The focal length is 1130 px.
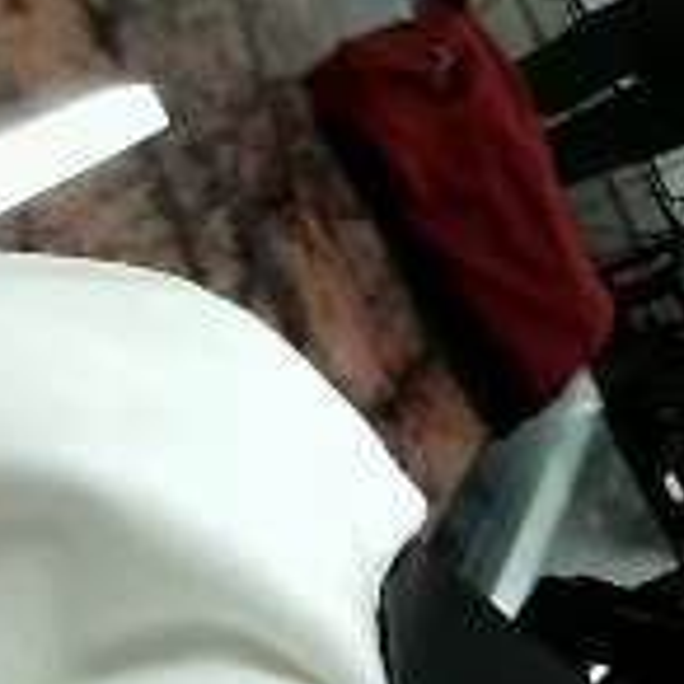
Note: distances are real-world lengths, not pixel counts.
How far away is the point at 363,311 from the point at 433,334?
10.4cm

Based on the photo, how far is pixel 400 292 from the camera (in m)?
0.919

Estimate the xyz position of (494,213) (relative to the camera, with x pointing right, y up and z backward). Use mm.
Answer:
(125, 106, -931)

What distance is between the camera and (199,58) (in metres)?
0.789

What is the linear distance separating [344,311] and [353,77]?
0.199 m

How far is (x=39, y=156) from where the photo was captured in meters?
0.623

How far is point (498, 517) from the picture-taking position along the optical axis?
94.9cm

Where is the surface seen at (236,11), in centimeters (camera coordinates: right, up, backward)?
(-7.9, 24.8, -85.4)

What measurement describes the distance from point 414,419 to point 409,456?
1.45 inches

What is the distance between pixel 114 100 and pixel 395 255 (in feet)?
1.020

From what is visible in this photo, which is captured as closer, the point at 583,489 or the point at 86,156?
the point at 86,156

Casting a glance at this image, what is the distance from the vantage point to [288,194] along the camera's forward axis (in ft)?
2.717

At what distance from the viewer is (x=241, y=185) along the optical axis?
78.0 centimetres

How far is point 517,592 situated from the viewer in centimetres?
92.7

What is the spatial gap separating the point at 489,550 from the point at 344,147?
35.0cm

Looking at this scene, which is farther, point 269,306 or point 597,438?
point 597,438

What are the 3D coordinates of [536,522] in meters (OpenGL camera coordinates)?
(0.175, -0.163, -1.007)

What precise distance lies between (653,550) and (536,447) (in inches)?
10.75

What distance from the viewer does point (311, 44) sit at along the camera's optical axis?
939 mm

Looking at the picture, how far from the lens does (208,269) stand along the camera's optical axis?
2.350 feet

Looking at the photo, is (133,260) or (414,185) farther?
(414,185)
